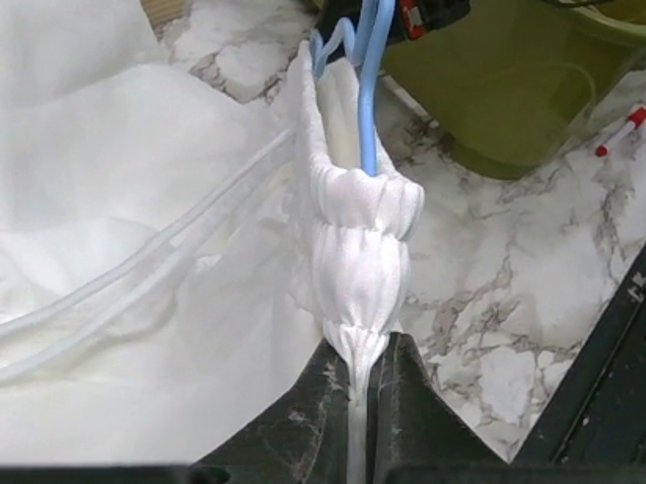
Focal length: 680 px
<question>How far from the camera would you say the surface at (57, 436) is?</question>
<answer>About 31.3 centimeters.</answer>
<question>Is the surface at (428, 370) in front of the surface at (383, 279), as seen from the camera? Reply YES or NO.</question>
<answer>NO.</answer>
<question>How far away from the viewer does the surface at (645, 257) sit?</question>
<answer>About 54.1 centimeters.</answer>
